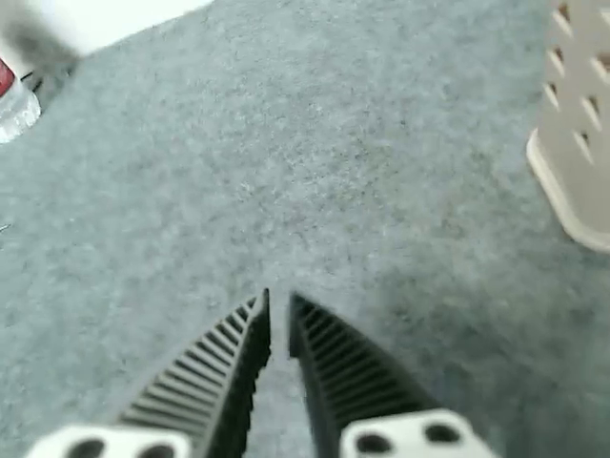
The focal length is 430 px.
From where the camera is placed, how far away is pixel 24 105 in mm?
388

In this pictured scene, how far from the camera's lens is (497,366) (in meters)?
0.16

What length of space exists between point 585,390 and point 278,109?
225 mm

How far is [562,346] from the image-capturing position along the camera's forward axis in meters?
0.16

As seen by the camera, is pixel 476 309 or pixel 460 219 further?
pixel 460 219

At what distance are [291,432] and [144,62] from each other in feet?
1.12

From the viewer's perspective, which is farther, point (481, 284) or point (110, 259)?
point (110, 259)

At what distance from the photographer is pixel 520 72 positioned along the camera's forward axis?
0.764ft

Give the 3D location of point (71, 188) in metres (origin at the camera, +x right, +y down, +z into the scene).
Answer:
(-0.172, -0.030, 0.321)

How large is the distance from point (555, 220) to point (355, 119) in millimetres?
122

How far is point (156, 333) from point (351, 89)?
18.5cm

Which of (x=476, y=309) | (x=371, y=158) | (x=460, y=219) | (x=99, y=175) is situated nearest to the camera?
(x=476, y=309)

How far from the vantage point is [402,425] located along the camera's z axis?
0.245 ft

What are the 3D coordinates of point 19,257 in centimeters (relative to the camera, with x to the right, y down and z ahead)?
(-19.6, 2.0, 29.9)

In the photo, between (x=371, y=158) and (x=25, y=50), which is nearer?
(x=371, y=158)

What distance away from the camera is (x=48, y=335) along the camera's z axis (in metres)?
0.25

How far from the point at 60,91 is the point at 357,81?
0.30 m

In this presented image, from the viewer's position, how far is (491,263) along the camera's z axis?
183 millimetres

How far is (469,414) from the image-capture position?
157 mm

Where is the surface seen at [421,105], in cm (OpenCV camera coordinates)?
(6.7, -7.0, 24.5)

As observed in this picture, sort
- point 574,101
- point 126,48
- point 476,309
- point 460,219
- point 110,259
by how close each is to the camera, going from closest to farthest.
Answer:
point 574,101 < point 476,309 < point 460,219 < point 110,259 < point 126,48

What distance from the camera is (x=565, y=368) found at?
6.08 inches

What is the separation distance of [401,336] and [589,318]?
6.9 centimetres
